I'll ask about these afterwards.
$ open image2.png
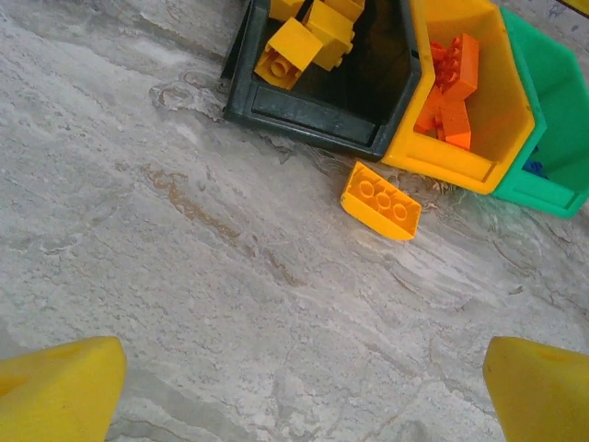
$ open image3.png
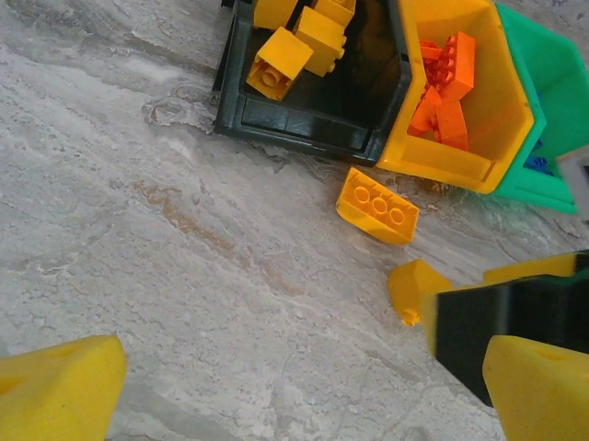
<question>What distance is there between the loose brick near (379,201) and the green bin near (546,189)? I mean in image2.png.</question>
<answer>around 18.4 centimeters</answer>
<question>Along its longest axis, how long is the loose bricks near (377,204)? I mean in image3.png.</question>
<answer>around 6.5 centimeters</answer>
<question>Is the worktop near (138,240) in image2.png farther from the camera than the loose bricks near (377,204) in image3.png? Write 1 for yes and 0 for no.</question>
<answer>0</answer>
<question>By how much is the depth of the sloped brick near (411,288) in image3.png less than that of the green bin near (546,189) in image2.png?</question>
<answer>9.1 centimeters</answer>
